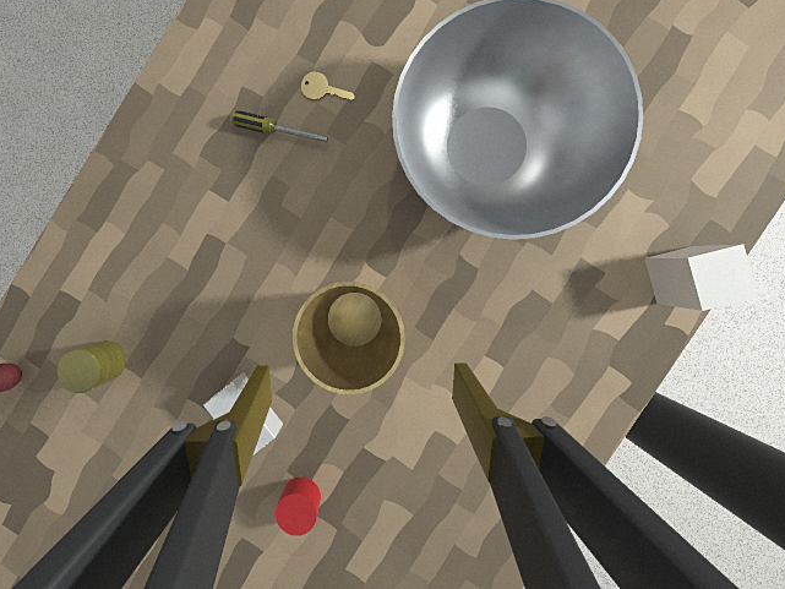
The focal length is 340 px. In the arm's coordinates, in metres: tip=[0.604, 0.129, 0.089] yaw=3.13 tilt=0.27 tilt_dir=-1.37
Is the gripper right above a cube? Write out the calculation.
Cube: pixel (702, 277)
Going straight down, the gripper lands at: (368, 323)
Offset right in the picture ≈ 0.255 m
Offset up in the picture ≈ 0.043 m
Picture right, in the arm's axes = (cos(yaw), sin(yaw)) = (cos(3.13), sin(3.13)) = (-1.000, 0.012)
Picture up, in the arm's axes = (-sin(yaw), cos(yaw)) = (-0.012, -1.000)
Move = offset right · picture right + offset up · picture up = 0.255 · (-1.000, 0.012) + 0.043 · (-0.012, -1.000) = (-0.256, -0.040) m
New position = tip + move = (0.604, 0.129) + (-0.256, -0.040) = (0.348, 0.089) m
Length of the move = √((-0.256)² + (-0.040)²) = 0.259 m
Lined up (within 0.02 m)? 0.259 ≥ 0.02, so no
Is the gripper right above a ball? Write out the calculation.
Ball: pixel (1, 377)
Going straight down, the gripper lands at: (368, 323)
Offset right in the picture ≈ -0.331 m
Offset up in the picture ≈ -0.047 m
Picture right, in the arm's axes = (cos(yaw), sin(yaw)) = (cos(3.13), sin(3.13)) = (-1.000, 0.012)
Picture up, in the arm's axes = (-sin(yaw), cos(yaw)) = (-0.012, -1.000)
Move = offset right · picture right + offset up · picture up = -0.331 · (-1.000, 0.012) + (-0.047) · (-0.012, -1.000) = (0.332, 0.043) m
New position = tip + move = (0.604, 0.129) + (0.332, 0.043) = (0.936, 0.172) m
Length of the move = √(0.332² + 0.043²) = 0.335 m
Lined up (within 0.02 m)? 0.335 ≥ 0.02, so no
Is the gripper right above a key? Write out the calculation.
Key: pixel (321, 88)
Going straight down, the gripper lands at: (368, 323)
Offset right in the picture ≈ -0.042 m
Offset up in the picture ≈ 0.216 m
Picture right, in the arm's axes = (cos(yaw), sin(yaw)) = (cos(3.13), sin(3.13)) = (-1.000, 0.012)
Picture up, in the arm's axes = (-sin(yaw), cos(yaw)) = (-0.012, -1.000)
Move = offset right · picture right + offset up · picture up = -0.042 · (-1.000, 0.012) + 0.216 · (-0.012, -1.000) = (0.039, -0.217) m
New position = tip + move = (0.604, 0.129) + (0.039, -0.217) = (0.643, -0.088) m
Length of the move = √(0.039² + (-0.217)²) = 0.220 m
Lined up (within 0.02 m)? 0.220 ≥ 0.02, so no
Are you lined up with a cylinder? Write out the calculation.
Cylinder: pixel (91, 366)
Going straight down, the gripper lands at: (368, 323)
Offset right in the picture ≈ -0.238 m
Offset up in the picture ≈ -0.033 m
Picture right, in the arm's axes = (cos(yaw), sin(yaw)) = (cos(3.13), sin(3.13)) = (-1.000, 0.012)
Picture up, in the arm's axes = (-sin(yaw), cos(yaw)) = (-0.012, -1.000)
Move = offset right · picture right + offset up · picture up = -0.238 · (-1.000, 0.012) + (-0.033) · (-0.012, -1.000) = (0.238, 0.030) m
New position = tip + move = (0.604, 0.129) + (0.238, 0.030) = (0.842, 0.159) m
Length of the move = √(0.238² + 0.030²) = 0.240 m
Lined up (within 0.02 m)? 0.240 ≥ 0.02, so no
